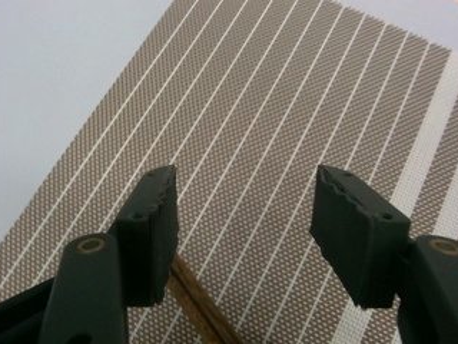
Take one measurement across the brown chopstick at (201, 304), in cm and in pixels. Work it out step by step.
Real size ≈ 1.2 cm
Edge pixels: (188, 314), (211, 298)
Size in pixels = √((211 − 188)² + (314 − 298)²) = 28 px
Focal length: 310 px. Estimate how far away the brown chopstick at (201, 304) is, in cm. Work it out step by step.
Distance from the camera = focal length × real size / size in pixels = 310 × 1.2 / 28 = 13.3 cm
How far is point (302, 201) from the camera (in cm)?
14.8
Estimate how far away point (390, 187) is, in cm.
15.0
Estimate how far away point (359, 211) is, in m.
0.073
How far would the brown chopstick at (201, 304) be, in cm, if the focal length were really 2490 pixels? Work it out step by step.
Distance from the camera = focal length × real size / size in pixels = 2490 × 1.2 / 28 = 106.7 cm
